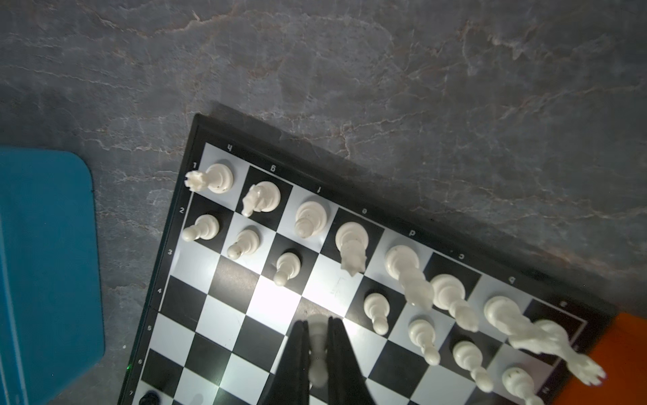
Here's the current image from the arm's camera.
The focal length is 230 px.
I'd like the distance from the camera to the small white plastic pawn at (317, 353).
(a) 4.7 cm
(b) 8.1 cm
(b)
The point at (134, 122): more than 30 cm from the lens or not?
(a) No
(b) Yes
(a)
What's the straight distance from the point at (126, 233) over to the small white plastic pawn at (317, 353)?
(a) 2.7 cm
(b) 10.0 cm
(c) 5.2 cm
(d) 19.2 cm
(d)
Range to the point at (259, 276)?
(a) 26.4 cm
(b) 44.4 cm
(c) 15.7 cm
(c)
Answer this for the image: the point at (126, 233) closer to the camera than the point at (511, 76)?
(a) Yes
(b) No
(b)
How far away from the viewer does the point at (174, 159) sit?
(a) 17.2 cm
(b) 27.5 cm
(a)
